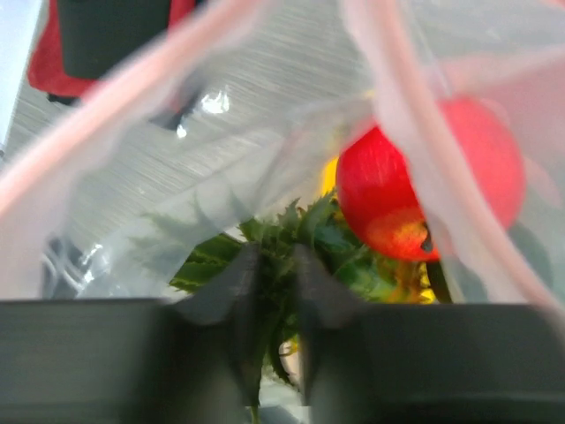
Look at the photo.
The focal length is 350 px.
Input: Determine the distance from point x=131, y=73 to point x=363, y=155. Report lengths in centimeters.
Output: roughly 32.9 cm
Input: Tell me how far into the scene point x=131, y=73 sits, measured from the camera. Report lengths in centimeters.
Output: roughly 38.1 cm
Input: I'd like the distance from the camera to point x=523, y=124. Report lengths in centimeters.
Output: roughly 26.0 cm
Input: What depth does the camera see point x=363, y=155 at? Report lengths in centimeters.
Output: roughly 15.7 cm
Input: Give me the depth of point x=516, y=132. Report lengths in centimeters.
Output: roughly 26.2 cm
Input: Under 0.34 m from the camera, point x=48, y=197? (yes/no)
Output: no
